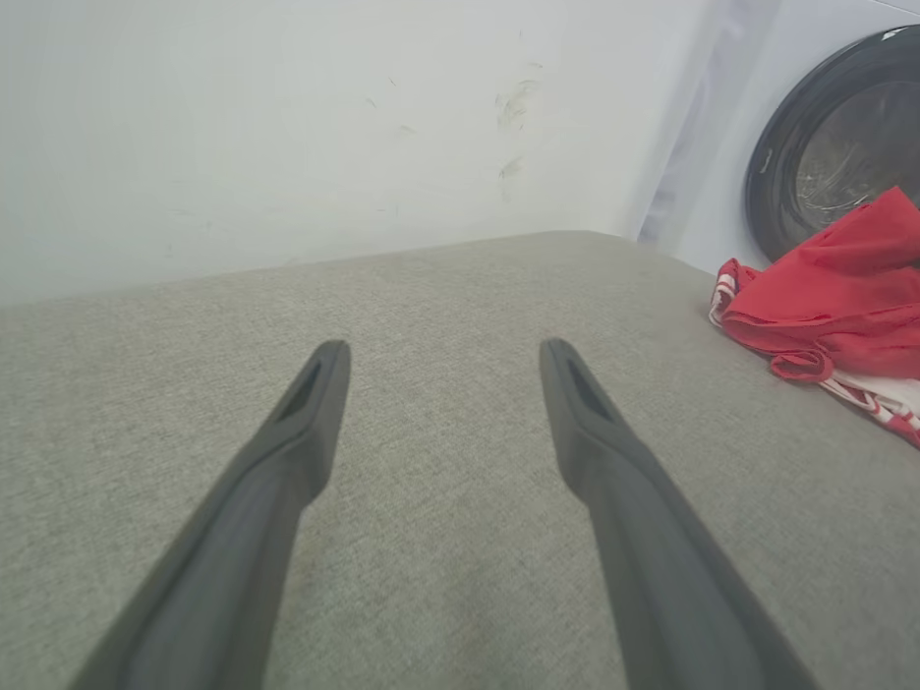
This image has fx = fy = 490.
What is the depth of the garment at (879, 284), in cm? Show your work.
Real span ≈ 13.2 cm
Opposite edges: (825, 389), (918, 210)
Apparent span = √((918 - 825)² + (389 - 210)²) = 202 px
Depth = focal length × real span / apparent span = 490 × 13.2 / 202 = 32.0 cm
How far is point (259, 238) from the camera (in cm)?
53.3
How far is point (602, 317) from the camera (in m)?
0.356
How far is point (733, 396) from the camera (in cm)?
29.4
